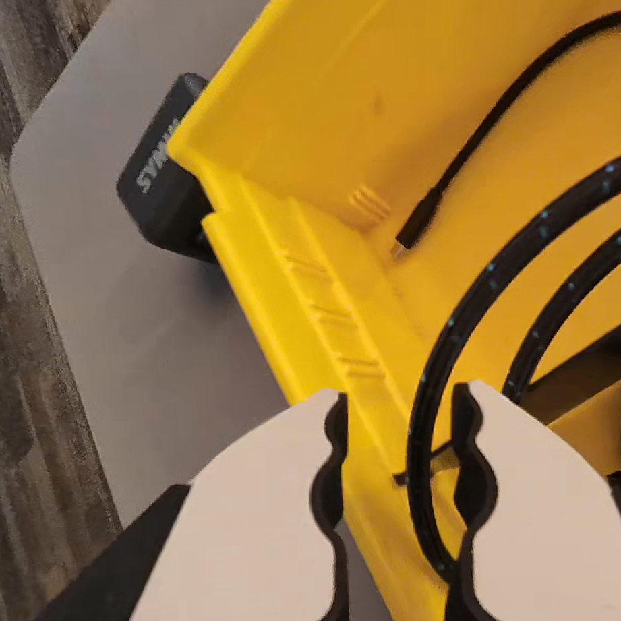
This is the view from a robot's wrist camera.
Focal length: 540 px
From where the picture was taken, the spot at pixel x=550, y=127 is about 23 centimeters away.
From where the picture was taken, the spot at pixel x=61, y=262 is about 46 centimeters away.
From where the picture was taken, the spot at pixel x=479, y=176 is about 25 centimeters away.
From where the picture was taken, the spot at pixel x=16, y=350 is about 207 centimeters away.
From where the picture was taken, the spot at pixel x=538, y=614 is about 6 centimeters away.
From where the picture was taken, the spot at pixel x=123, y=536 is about 8 centimeters away.
